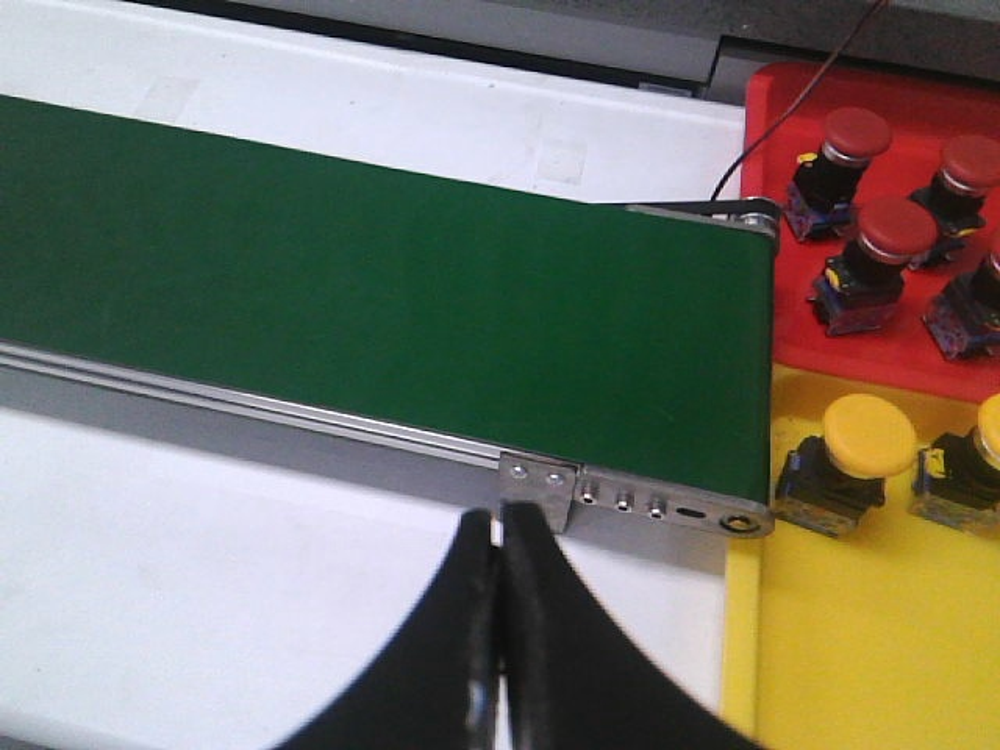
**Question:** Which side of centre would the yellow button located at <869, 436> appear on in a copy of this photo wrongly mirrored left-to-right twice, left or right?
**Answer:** right

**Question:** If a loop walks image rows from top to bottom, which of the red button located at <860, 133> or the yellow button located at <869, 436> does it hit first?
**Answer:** the red button

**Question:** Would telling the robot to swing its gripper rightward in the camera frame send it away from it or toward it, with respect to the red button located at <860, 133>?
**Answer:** toward it

